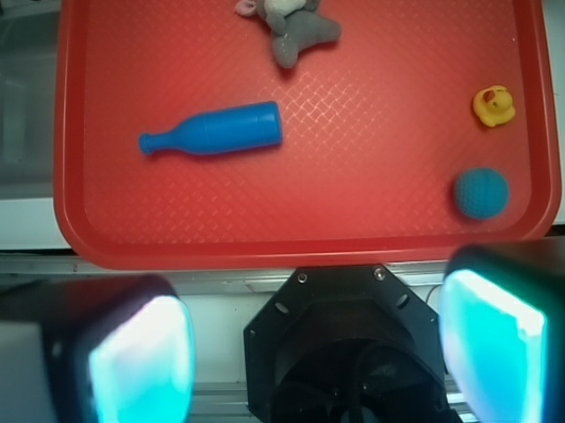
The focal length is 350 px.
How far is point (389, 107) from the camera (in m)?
0.285
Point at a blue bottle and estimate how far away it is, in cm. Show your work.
Location: (232, 130)
Endpoints: (206, 112), (213, 153)
Apparent size = sqrt((213 - 206)^2 + (153 - 112)^2) = 42 px
True size: about 3.0 cm
Depth = focal length * true size / apparent size = 350 * 3.0 / 42 = 25.0 cm
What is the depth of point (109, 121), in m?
0.277
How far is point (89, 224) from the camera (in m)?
0.272
